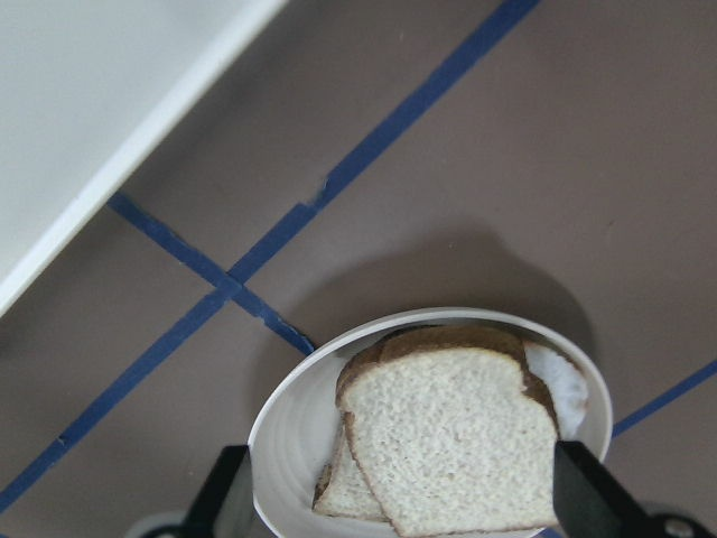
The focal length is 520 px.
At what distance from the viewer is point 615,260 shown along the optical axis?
0.853 feet

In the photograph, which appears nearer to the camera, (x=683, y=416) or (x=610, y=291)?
(x=610, y=291)

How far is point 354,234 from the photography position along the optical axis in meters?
0.241

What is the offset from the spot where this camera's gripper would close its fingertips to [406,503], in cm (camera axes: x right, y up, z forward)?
(1.3, -7.2, 12.7)

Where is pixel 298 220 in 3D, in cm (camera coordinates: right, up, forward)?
(-2.8, 2.2, 23.5)

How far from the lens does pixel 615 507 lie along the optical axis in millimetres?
111

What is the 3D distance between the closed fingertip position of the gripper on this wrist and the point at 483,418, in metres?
0.096

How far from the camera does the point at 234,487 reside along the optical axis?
0.419ft

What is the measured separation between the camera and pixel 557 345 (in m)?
0.262

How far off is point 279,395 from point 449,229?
114 mm

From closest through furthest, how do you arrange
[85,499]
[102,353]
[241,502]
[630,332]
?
[241,502]
[102,353]
[630,332]
[85,499]

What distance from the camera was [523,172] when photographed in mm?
233

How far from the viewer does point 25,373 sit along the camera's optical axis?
0.869 feet

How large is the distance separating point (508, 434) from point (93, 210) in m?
0.211

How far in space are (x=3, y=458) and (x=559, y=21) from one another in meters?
0.358

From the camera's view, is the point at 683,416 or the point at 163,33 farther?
the point at 683,416

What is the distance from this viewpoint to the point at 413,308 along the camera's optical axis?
26.5 centimetres

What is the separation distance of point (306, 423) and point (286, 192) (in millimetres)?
133

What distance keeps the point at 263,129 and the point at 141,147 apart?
4.9cm

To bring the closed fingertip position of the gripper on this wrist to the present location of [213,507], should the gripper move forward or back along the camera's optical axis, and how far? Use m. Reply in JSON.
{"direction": "back", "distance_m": 0.046}

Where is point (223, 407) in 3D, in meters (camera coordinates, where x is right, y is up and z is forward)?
(-0.076, -0.076, 0.287)

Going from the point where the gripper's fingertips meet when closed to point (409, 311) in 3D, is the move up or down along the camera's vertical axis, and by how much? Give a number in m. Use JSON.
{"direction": "up", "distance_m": 0.036}

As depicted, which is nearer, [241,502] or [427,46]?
[241,502]

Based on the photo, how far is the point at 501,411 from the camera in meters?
0.240

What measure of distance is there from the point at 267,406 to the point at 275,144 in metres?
0.124

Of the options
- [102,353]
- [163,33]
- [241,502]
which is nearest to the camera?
[241,502]

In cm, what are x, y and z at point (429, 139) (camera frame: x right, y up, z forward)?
(2.9, 5.5, 22.2)
